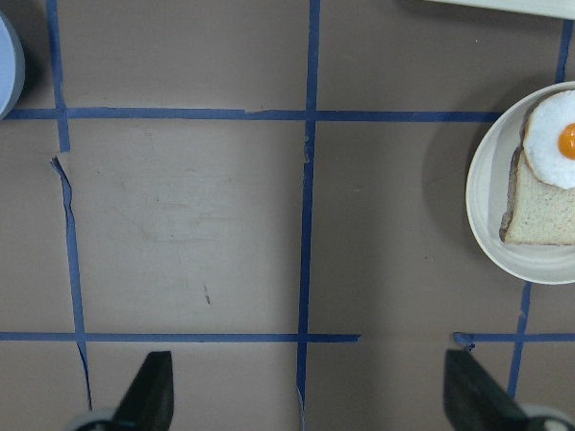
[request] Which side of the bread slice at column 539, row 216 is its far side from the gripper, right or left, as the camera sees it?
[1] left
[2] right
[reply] [2]
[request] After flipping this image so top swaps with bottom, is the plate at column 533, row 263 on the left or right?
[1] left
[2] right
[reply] [2]
